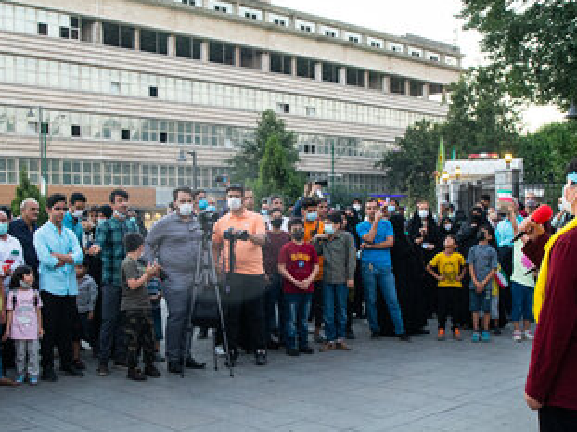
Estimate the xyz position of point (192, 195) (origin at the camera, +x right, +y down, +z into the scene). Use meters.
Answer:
(-1.24, -0.26, 9.91)

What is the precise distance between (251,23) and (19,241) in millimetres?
60877

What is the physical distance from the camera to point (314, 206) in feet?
37.6

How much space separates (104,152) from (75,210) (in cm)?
4949

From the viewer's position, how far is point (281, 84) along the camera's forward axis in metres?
70.4

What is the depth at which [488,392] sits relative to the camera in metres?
7.77

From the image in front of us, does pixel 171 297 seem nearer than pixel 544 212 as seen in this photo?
No

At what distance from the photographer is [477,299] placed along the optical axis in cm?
1149

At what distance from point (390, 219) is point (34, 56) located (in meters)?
48.0

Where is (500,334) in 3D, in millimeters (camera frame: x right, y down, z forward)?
(3397, 1907, 12043)

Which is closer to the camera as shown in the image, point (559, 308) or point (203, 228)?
point (559, 308)

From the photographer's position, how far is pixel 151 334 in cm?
916

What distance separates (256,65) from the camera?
228 feet

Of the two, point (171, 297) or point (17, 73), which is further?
point (17, 73)

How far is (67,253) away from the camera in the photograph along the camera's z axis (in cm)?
920

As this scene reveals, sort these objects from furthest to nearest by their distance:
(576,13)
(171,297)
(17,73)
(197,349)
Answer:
(17,73)
(576,13)
(197,349)
(171,297)

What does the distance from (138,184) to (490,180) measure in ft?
112

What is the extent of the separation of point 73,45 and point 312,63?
82.4 ft

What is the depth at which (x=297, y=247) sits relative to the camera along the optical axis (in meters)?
10.7

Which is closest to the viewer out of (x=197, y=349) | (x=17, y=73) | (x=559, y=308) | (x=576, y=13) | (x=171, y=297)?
(x=559, y=308)

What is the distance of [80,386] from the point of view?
8552 mm

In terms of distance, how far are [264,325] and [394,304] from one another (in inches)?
94.6

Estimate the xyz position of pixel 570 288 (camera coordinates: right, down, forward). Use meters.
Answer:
(1.36, 0.35, 3.61)
